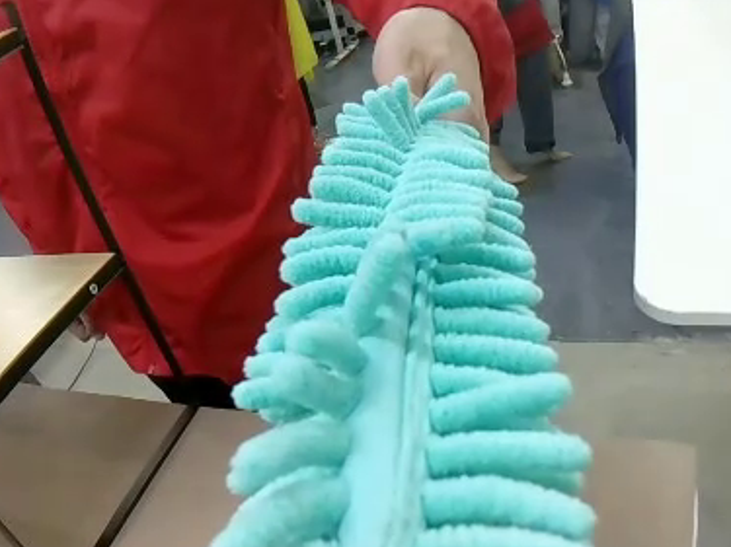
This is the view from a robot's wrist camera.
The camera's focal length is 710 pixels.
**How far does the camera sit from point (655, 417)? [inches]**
Somewhere near 58 inches.

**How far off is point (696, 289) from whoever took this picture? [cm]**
The camera is 55 centimeters from point (696, 289).

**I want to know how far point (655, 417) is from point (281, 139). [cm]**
Best guess: 116 centimeters.

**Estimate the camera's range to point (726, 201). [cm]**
It's about 66 centimeters away.

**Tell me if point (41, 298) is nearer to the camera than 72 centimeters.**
Yep.

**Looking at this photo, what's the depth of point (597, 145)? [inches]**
About 107 inches.

